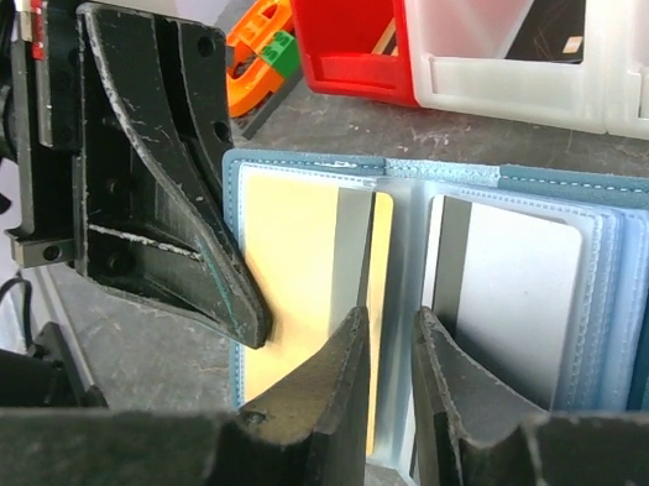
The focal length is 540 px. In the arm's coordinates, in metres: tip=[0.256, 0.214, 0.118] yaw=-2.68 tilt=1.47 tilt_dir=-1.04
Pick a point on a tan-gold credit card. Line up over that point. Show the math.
Tan-gold credit card: at (309, 233)
Spot straight below the gripper: (402, 323)
Error right in the image ≈ -0.022 m
Error up in the image ≈ 0.029 m
Image right, in the arm's axes = (cos(yaw), sin(yaw)) = (cos(-2.68), sin(-2.68)) = (-0.895, -0.445)
Image up, in the arm's axes = (-sin(yaw), cos(yaw)) = (0.445, -0.895)
Move = error right · image right + error up · image up = -0.022 · (-0.895, -0.445) + 0.029 · (0.445, -0.895) = (0.033, -0.016) m
New position = tip + move = (0.256, 0.214) + (0.033, -0.016) = (0.289, 0.198) m
Distance to move = √(0.033² + (-0.016)²) = 0.037 m
Lined up to begin with (within 0.02 m)? 0.037 ≥ 0.02, so no
